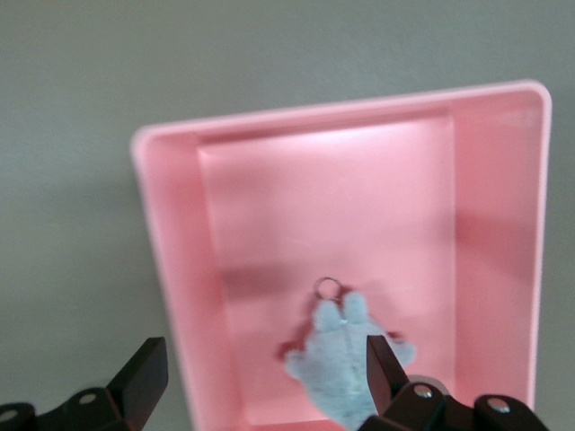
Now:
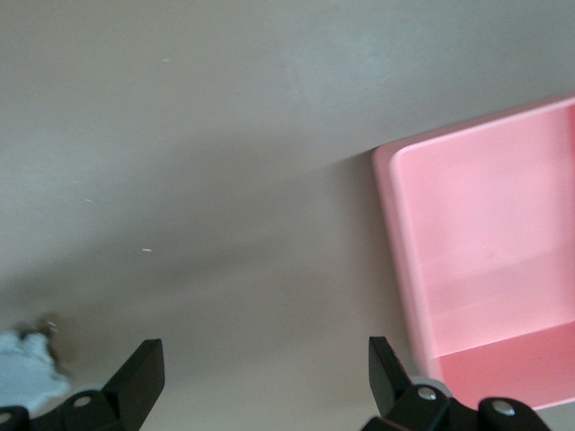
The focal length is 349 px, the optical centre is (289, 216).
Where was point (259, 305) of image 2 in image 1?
[43, 318]
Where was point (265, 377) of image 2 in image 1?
hidden
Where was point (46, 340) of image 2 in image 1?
out of view
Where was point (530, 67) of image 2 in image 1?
[409, 63]
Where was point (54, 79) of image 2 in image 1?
out of view
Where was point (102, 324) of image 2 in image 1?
out of view
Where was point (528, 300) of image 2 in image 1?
hidden
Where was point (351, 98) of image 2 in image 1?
[169, 66]
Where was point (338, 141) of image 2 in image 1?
[149, 120]
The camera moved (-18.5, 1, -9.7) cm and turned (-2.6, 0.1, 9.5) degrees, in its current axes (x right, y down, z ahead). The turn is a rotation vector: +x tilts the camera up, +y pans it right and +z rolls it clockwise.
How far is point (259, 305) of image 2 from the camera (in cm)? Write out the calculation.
In image 1: (43, 318)
Lens distortion: small
Corrected for the turn = (43, 318) rotated by (2.6, -0.1, -9.5) degrees = (64, 340)
Parallax in x = 64 − 259 = -195 px
Pixels from centre = 64 − 289 = -225 px
Depth = (focal length × move right − pixels from centre × move ahead) ÷ parallax = (349 × (-18.5) − (-225) × (-9.7)) ÷ (-195) = (-6456.5 − 2182.5) ÷ (-195) = -8639 ÷ (-195) = 44.3 cm
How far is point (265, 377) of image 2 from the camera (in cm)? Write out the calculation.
In image 1: hidden, so can't triangulate
Depth ≈ 47.1 cm
